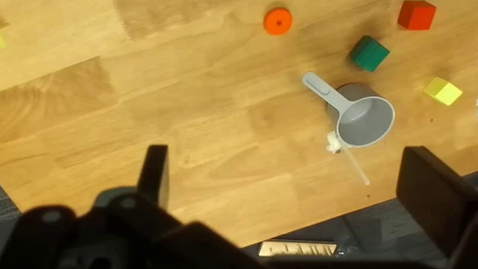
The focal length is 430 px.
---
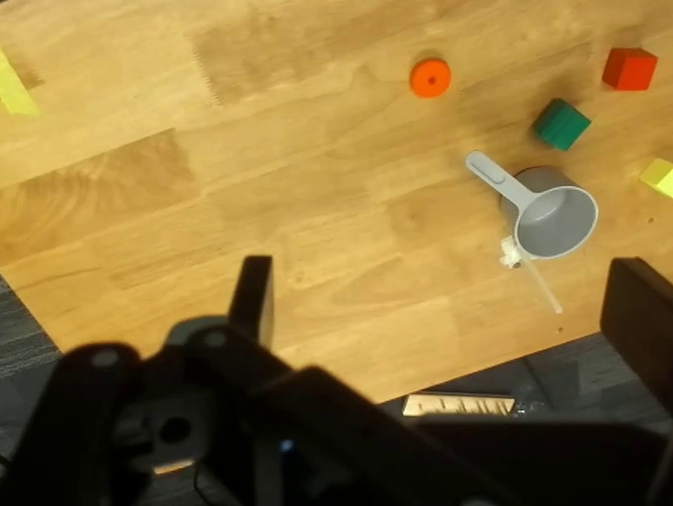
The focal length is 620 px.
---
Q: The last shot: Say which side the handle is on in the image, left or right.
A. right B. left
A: A. right
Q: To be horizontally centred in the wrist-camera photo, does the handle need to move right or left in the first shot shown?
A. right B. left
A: B. left
